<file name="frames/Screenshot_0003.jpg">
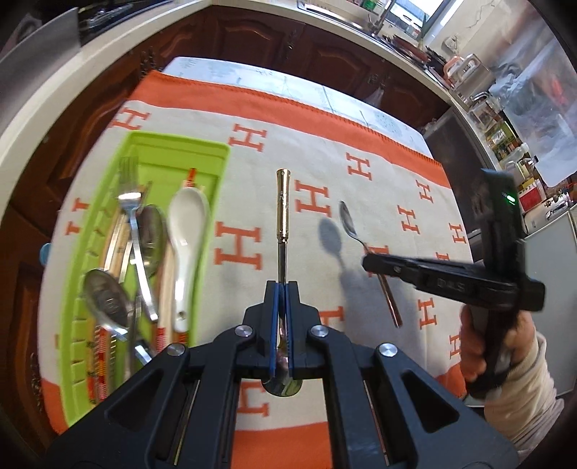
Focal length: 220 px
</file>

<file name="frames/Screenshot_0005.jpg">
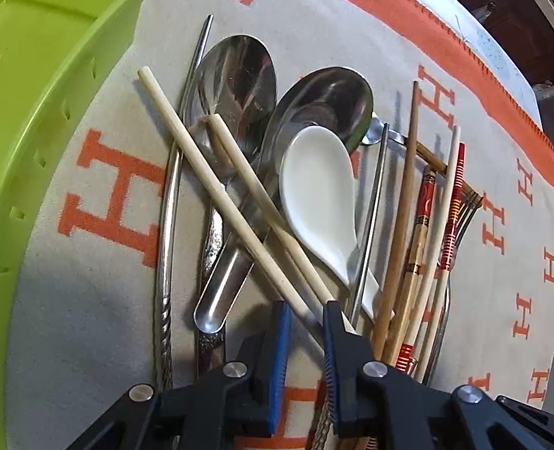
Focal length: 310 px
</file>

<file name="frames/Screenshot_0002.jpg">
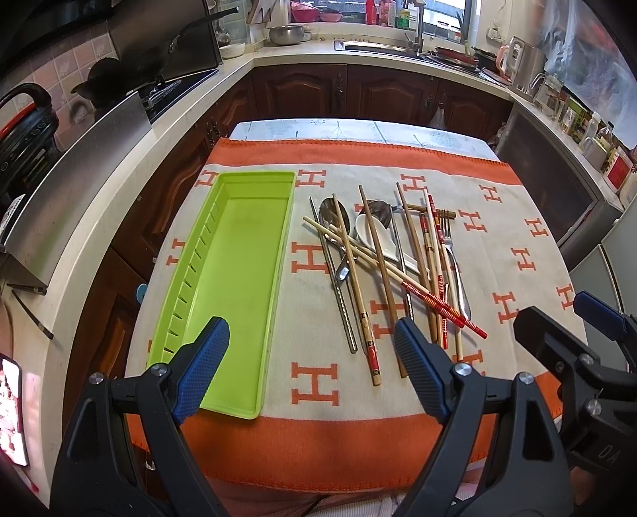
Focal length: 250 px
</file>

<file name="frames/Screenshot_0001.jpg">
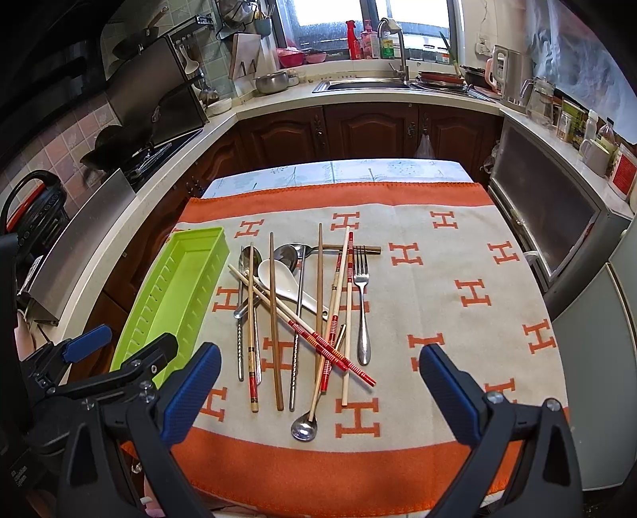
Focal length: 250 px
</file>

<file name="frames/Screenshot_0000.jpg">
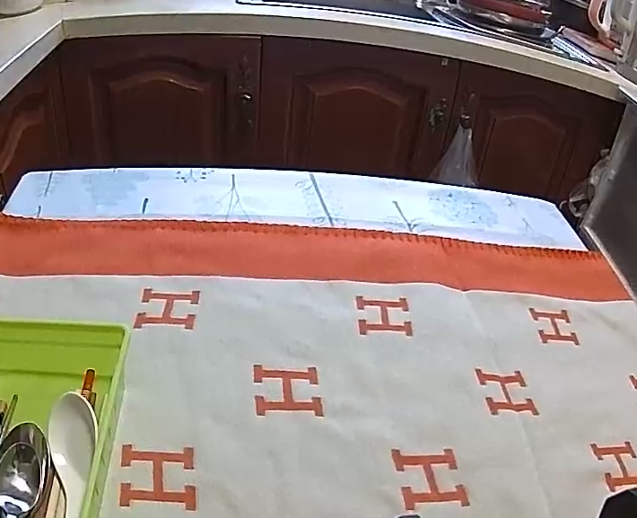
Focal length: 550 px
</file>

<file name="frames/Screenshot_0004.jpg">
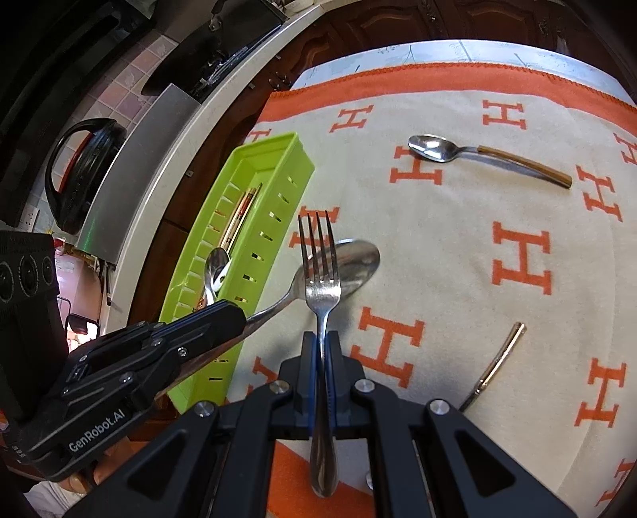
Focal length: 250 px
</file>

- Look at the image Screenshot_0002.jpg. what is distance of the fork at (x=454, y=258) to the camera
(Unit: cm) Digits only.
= 28.7
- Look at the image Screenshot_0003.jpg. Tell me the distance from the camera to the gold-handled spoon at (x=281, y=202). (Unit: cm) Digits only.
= 13.5
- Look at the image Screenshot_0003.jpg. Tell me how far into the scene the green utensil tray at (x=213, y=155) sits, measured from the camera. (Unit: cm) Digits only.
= 21.0
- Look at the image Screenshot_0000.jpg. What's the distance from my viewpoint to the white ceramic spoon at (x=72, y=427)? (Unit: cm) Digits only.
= 29.0
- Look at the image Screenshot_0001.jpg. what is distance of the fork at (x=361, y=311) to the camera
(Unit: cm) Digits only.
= 29.2
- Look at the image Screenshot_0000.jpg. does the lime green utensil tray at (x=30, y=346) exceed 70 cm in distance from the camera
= No
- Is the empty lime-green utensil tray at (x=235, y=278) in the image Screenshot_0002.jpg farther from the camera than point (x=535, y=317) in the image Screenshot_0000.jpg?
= No
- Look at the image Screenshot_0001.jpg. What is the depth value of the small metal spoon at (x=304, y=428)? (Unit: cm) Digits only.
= 20.9
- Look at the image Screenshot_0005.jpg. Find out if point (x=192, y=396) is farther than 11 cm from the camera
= No
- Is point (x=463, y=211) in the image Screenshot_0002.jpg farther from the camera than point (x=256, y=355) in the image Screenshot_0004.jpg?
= Yes
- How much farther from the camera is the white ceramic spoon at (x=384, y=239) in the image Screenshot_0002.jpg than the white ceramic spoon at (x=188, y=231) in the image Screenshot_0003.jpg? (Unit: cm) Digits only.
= 11.7
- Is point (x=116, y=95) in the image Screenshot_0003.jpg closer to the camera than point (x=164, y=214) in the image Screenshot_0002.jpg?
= Yes
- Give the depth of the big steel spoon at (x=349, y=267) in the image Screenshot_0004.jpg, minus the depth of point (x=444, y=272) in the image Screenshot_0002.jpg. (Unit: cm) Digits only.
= -12.0
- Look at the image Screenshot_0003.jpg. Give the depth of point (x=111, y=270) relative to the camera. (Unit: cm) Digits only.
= 15.5
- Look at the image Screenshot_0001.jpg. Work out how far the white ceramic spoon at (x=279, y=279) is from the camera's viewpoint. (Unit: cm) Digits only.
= 33.0
